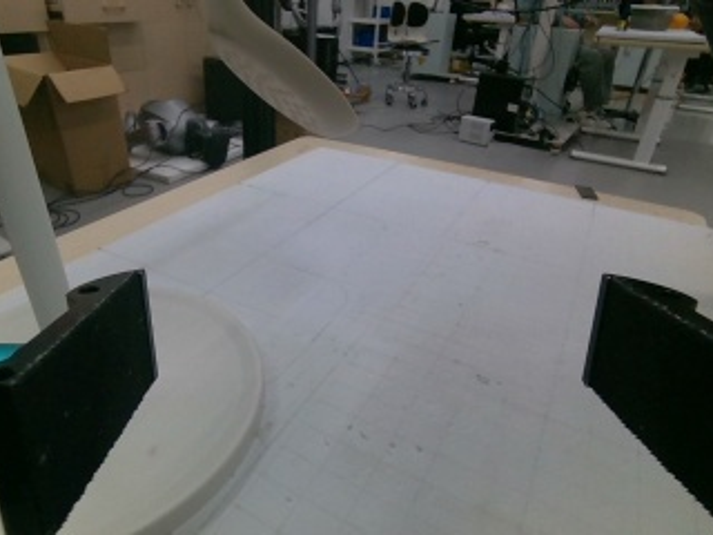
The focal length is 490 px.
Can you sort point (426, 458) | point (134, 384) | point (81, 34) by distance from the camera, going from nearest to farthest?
point (134, 384)
point (426, 458)
point (81, 34)

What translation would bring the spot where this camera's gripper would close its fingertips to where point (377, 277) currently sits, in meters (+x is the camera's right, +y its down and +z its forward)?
(0.016, 0.001, 0.306)

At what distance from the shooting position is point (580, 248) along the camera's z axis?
498mm

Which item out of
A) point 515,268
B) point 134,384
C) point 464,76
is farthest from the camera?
point 464,76

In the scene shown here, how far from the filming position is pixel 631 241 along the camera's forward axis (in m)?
0.521

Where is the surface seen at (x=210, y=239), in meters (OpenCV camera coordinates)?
(-0.141, -0.027, 0.458)

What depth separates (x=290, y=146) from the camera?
0.746m

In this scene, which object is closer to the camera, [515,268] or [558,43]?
[515,268]

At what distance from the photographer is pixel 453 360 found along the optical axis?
13.07 inches

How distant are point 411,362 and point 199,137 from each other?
8.270 ft

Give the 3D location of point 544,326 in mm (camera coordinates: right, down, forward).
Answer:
(141, 45, 375)

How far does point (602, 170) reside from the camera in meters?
3.050

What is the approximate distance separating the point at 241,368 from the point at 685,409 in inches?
9.90

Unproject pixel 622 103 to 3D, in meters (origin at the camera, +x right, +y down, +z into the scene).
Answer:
(2.090, -1.292, 3.951)

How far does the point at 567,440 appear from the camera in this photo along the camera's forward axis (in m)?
0.280

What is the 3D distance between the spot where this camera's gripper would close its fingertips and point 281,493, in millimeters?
163

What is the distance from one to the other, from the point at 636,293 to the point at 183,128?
2.801m

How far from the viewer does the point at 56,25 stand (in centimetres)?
215.6

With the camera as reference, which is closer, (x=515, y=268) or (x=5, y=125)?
(x=5, y=125)

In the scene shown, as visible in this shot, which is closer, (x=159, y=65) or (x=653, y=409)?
(x=653, y=409)

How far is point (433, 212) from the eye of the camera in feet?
1.809

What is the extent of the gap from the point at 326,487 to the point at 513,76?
355.4cm

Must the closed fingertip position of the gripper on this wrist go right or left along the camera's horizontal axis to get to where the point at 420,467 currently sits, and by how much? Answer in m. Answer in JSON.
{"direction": "right", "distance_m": 0.032}

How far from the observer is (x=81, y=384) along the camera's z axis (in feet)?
0.217

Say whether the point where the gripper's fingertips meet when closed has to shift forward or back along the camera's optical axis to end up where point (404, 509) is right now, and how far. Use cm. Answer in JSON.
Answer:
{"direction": "forward", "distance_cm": 11.9}

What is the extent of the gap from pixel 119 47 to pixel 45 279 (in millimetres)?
2829

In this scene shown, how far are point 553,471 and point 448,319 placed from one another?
5.34 inches
